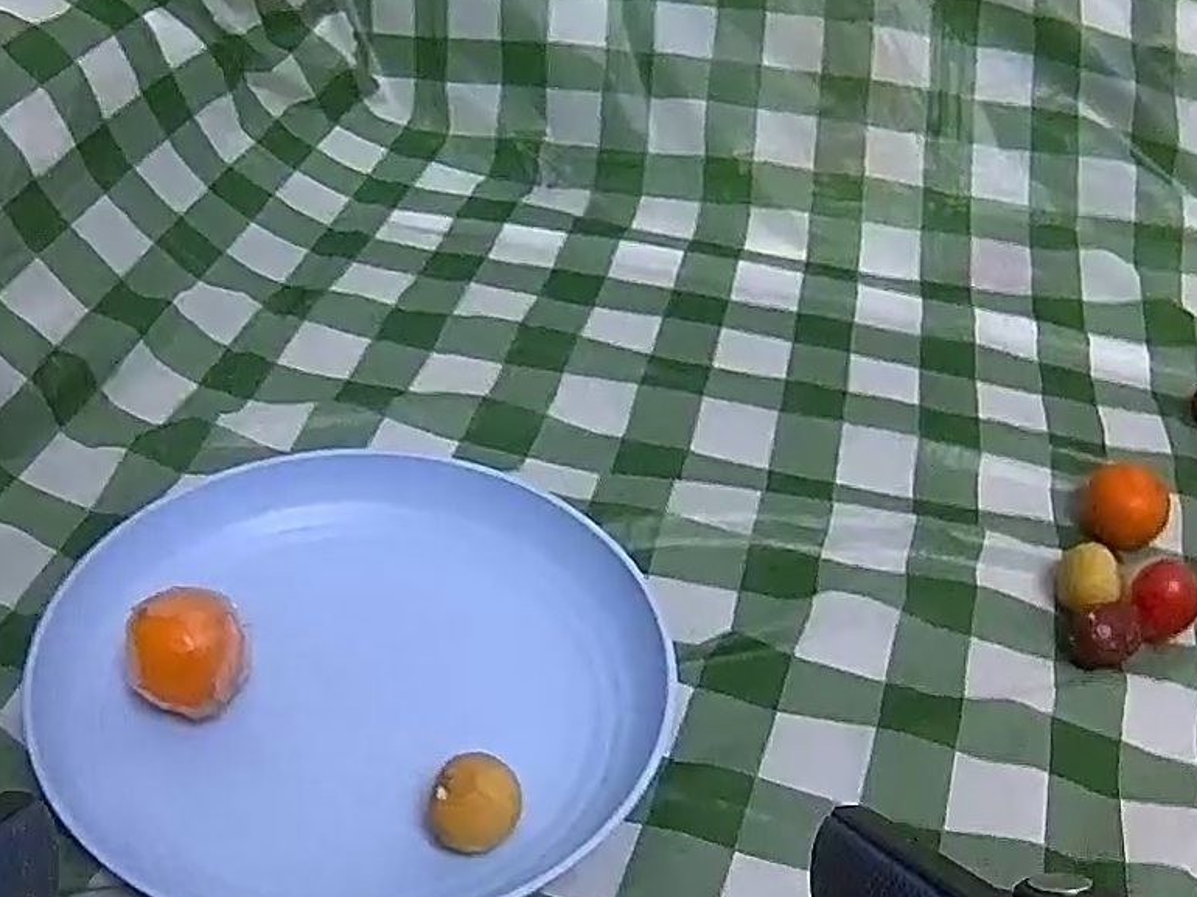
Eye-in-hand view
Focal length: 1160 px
For the orange fruit at [182, 635], the width is 3.7 cm.
The distance of the orange fruit at [182, 635] from the red fruit at [1166, 593] is about 34.1 cm.
